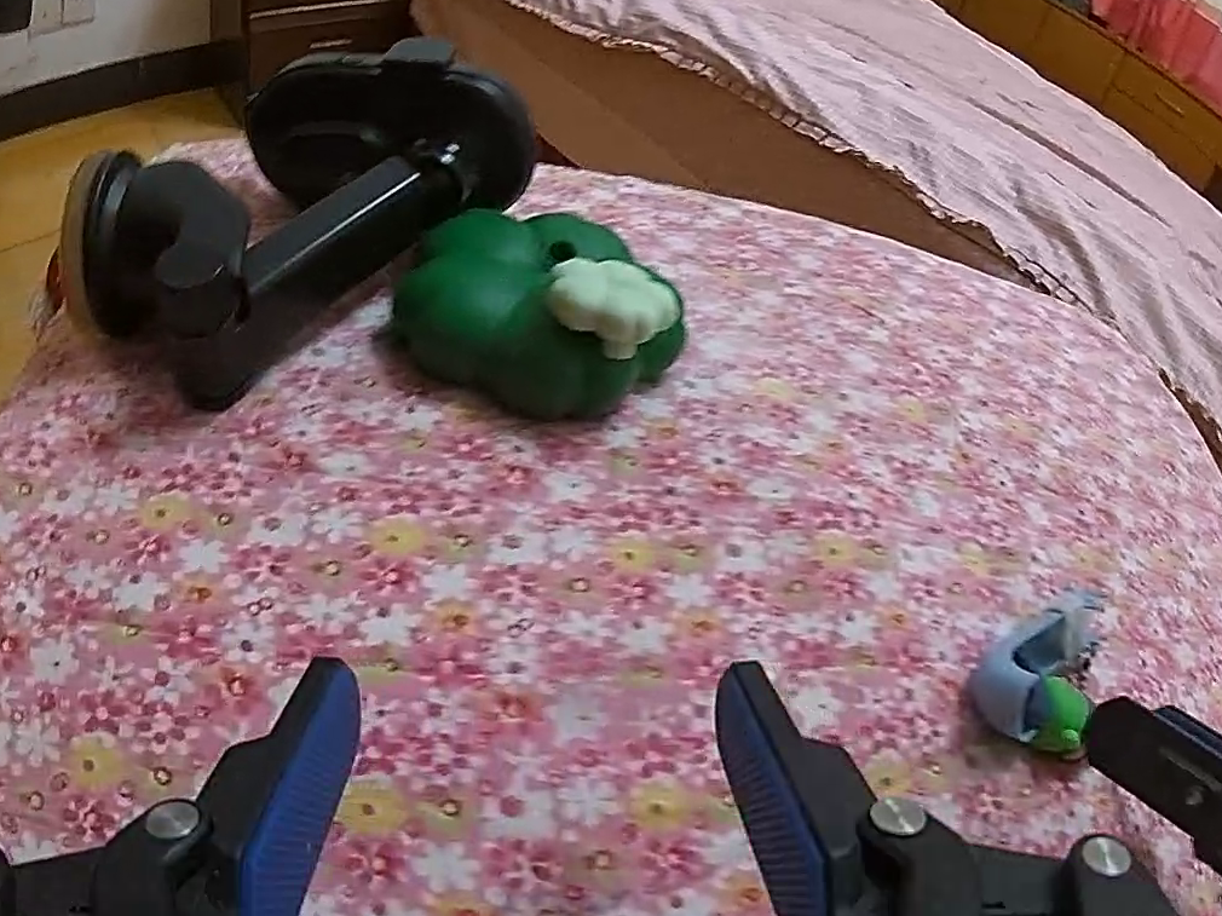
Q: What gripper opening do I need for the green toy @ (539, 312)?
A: roughly 8.5 cm
